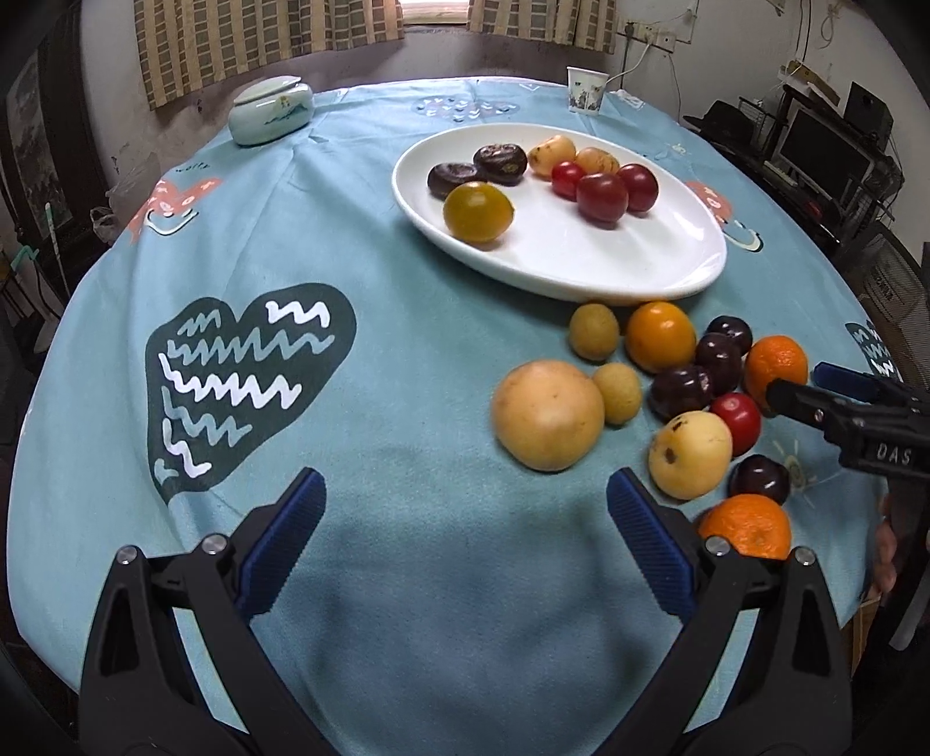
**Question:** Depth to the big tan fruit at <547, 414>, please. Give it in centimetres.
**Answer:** It's roughly 12.7 centimetres from the lens.

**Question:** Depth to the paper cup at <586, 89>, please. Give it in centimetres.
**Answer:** It's roughly 42.0 centimetres from the lens.

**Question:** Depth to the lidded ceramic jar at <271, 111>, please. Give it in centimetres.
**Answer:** It's roughly 33.8 centimetres from the lens.

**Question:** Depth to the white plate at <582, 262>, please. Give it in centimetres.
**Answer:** It's roughly 21.3 centimetres from the lens.

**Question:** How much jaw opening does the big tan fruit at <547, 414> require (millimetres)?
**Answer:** It measures about 44 millimetres.

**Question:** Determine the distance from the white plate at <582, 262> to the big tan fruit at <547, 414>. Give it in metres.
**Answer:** Around 0.128 metres.

